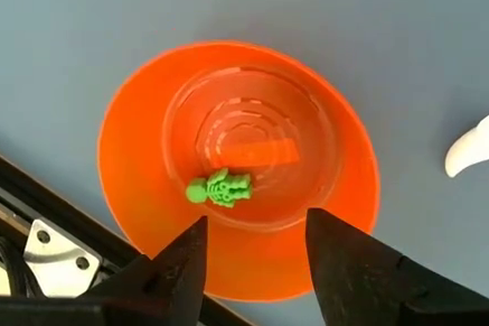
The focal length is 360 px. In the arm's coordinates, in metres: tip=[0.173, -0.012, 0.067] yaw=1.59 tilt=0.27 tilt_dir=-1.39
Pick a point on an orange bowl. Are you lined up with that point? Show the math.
Orange bowl: at (240, 166)
Where the gripper would land: (277, 143)
Gap right in the image ≈ -0.018 m
Gap up in the image ≈ -0.014 m
Image right, in the arm's axes = (cos(yaw), sin(yaw)) = (cos(1.59), sin(1.59)) = (-0.019, 1.000)
Image up, in the arm's axes = (-sin(yaw), cos(yaw)) = (-1.000, -0.019)
Move = gap right · image right + gap up · image up = -0.018 · (-0.019, 1.000) + (-0.014) · (-1.000, -0.019) = (0.014, -0.018) m
Goal = tip + move = (0.173, -0.012) + (0.014, -0.018) = (0.187, -0.030) m
Length of the move = √(0.014² + (-0.018)²) = 0.023 m
Lined up (within 0.02 m)? 0.023 ≥ 0.02, so no
